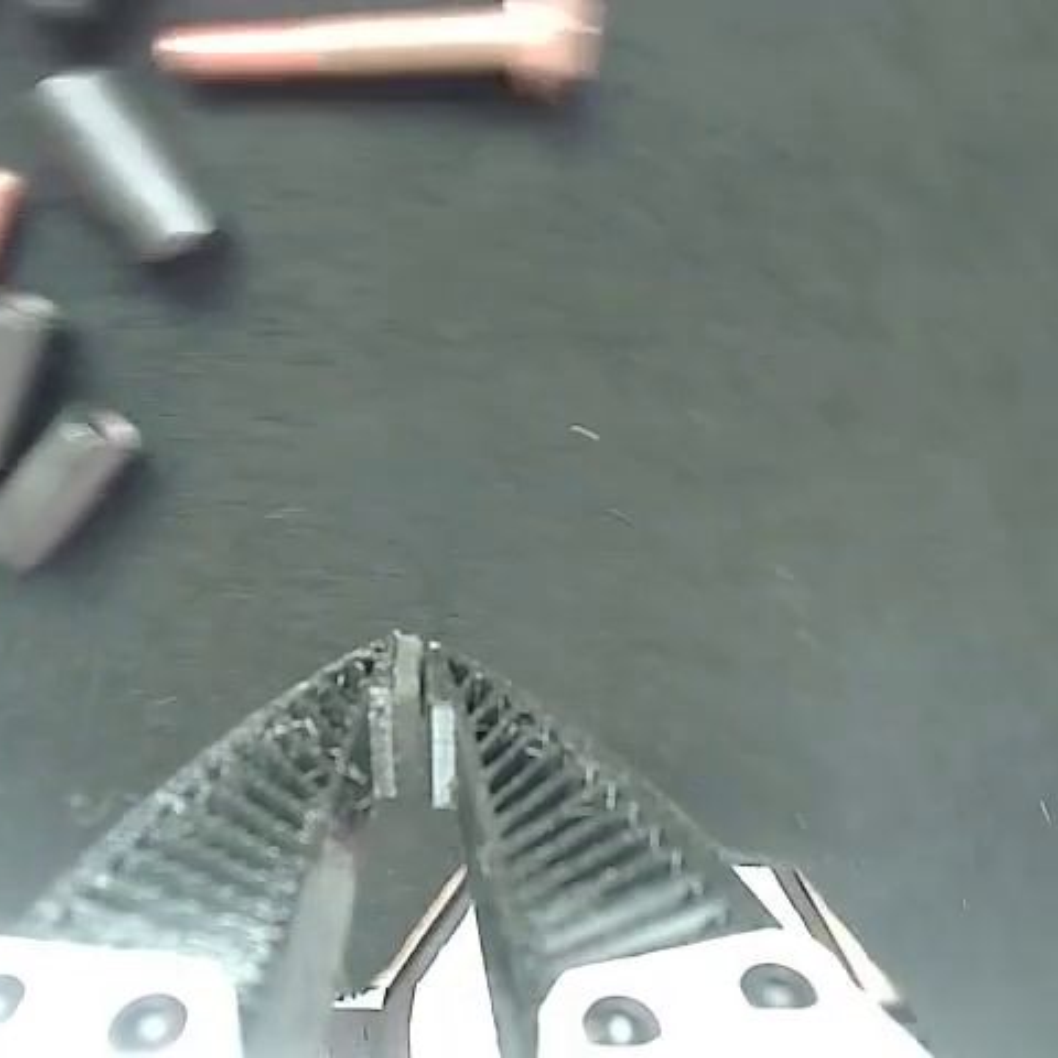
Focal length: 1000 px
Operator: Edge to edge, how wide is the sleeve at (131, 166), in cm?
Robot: I'd say 1.9 cm.
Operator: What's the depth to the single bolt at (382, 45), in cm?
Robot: I'd estimate 18.3 cm.
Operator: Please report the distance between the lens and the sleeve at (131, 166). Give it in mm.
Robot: Roughly 188 mm.
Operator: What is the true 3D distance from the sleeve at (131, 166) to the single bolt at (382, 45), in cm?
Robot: About 5.2 cm, straight-line.
